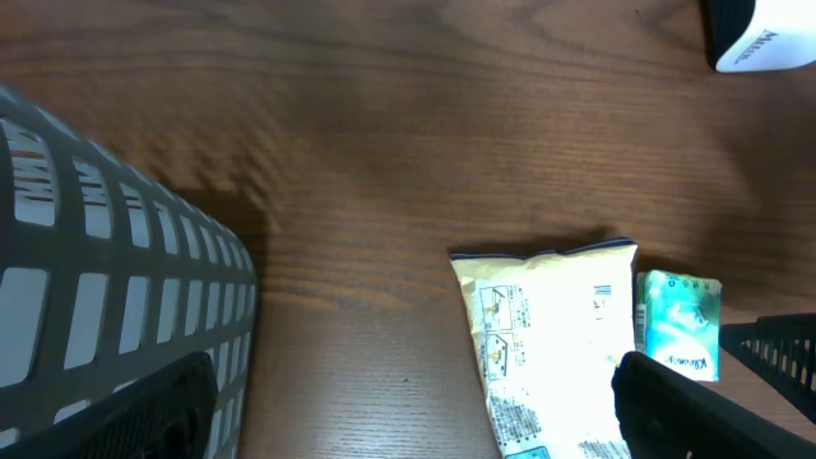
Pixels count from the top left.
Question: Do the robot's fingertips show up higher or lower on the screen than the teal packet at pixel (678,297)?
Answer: The robot's fingertips are lower in the image.

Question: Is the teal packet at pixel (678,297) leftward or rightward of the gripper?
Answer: Right, as far as I can tell.

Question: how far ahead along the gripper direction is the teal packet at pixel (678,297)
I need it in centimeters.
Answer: Approximately 17.6 centimeters.

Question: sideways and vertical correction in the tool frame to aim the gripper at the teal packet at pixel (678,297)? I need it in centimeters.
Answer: Shift 19.4 centimeters right and 10.3 centimeters down.

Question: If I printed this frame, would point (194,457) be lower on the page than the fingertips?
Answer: Yes.

